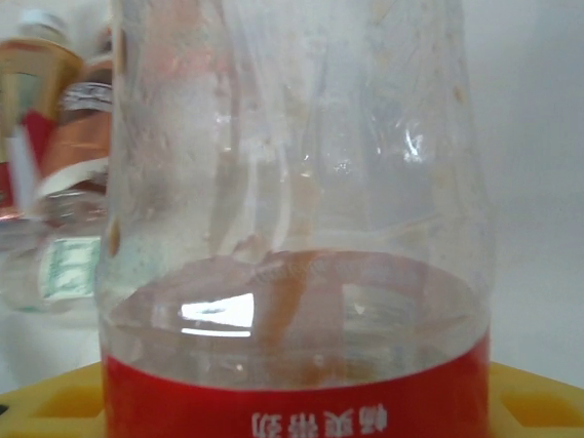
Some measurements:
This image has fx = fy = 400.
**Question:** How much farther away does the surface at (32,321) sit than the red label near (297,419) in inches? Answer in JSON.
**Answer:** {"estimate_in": 9.4}

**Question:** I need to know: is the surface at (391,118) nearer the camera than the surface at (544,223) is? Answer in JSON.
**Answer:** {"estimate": false}

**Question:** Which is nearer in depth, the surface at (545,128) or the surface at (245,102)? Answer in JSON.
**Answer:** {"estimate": "surface at (545,128)"}

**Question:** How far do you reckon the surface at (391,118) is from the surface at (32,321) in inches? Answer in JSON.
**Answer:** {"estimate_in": 10.9}

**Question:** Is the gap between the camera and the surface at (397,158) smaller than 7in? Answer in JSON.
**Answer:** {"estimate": false}

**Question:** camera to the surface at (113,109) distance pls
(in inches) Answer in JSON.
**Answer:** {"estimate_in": 9.4}

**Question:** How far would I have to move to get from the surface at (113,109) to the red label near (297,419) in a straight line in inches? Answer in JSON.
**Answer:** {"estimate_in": 9.3}

